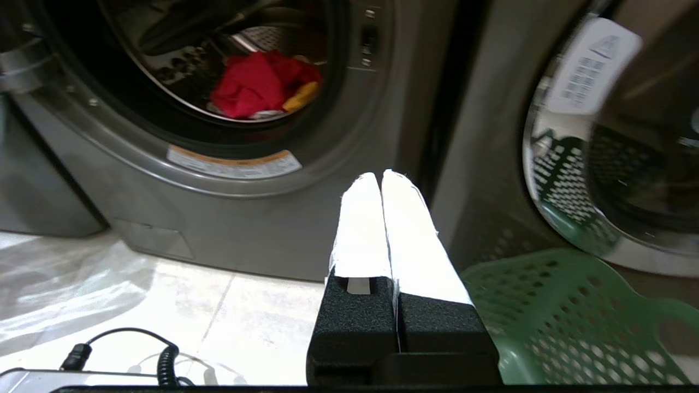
How far off is the green laundry basket at pixel [574, 316] from whoever took this picture? Write unknown for anything that's not in the picture.
Answer:
Somewhere near 588 mm.
The spot at [578, 62] — depth?
Answer:
That's 345 mm.
The spot at [297, 240] is how far from the camera?
Answer:
It's 687 mm away.
